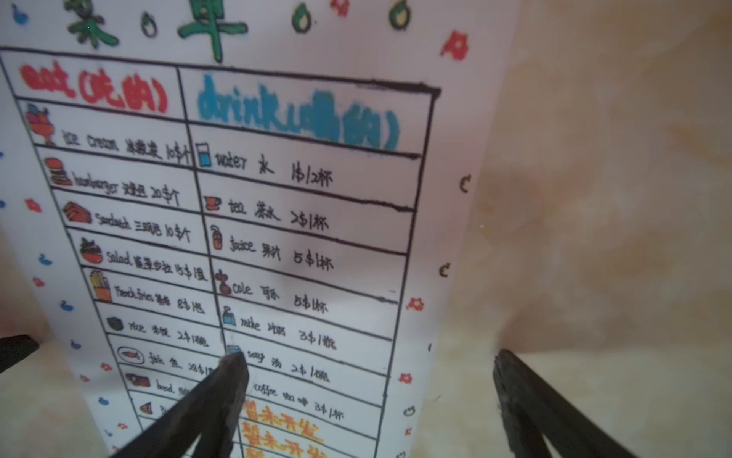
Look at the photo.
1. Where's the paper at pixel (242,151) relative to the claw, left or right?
Left, that's it.
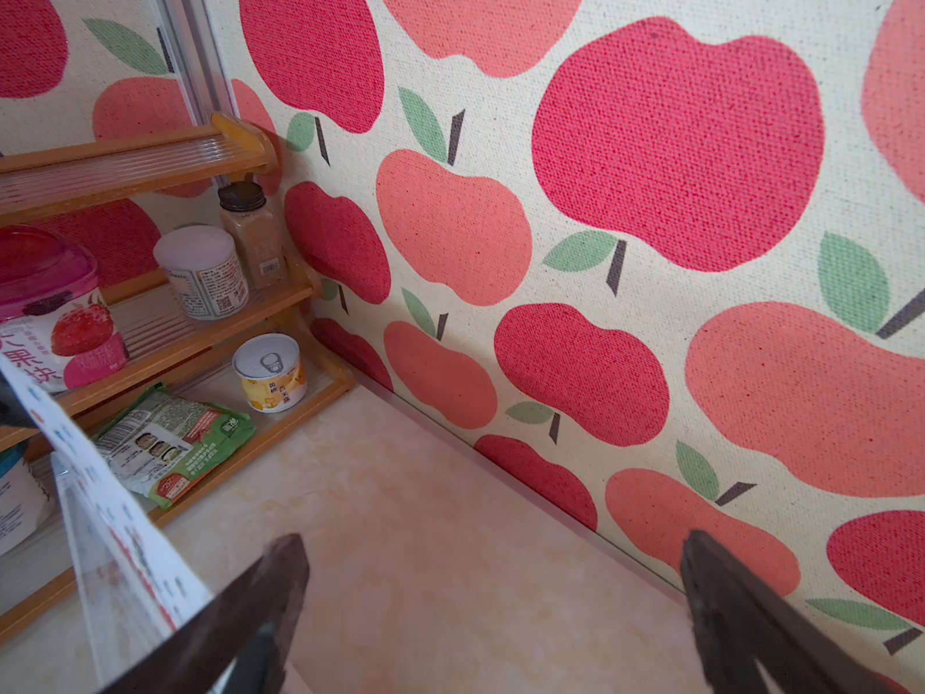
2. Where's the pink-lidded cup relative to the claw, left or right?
Left, that's it.
